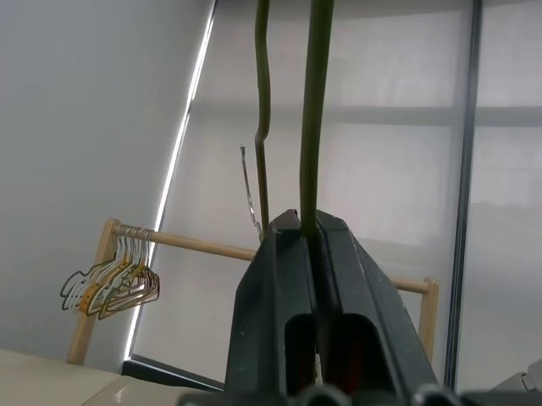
Operator: Ranking the point at (419, 348) and the point at (135, 291) by distance from the camera, which comes out farther?
Robot: the point at (135, 291)
Operator: how far away is the point at (128, 260) from the point at (135, 291)
[centimeters]
Robot: 9.8 cm
Operator: Give the depth of the point at (294, 262) relative to the camera. [centimeters]
Robot: 6.8 cm
Operator: Please report the distance between the lens and the point at (457, 286). [centimeters]
Robot: 115.7 cm
Operator: Of the point at (323, 239) and the point at (128, 260), which has the smaller depth?
Robot: the point at (323, 239)
